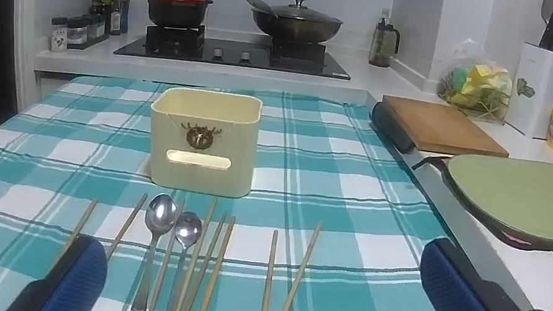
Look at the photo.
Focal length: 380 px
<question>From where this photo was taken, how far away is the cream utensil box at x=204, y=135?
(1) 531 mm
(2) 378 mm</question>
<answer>(1) 531 mm</answer>
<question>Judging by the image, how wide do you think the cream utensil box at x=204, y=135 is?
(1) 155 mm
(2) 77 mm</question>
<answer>(1) 155 mm</answer>
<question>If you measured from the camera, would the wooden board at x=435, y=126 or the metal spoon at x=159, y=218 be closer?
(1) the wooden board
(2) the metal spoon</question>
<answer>(2) the metal spoon</answer>
